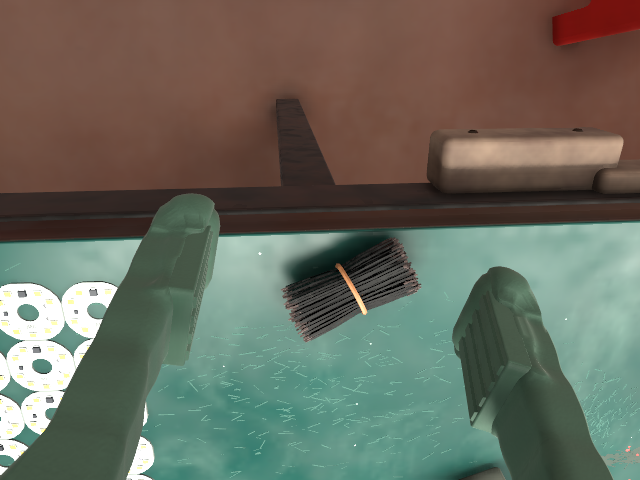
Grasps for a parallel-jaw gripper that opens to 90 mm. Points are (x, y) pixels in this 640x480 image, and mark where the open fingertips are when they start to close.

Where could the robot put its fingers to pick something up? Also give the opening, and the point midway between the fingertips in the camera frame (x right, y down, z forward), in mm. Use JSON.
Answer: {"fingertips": [[324, 239], [369, 313]], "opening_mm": 46, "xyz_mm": [13, 18, 218]}

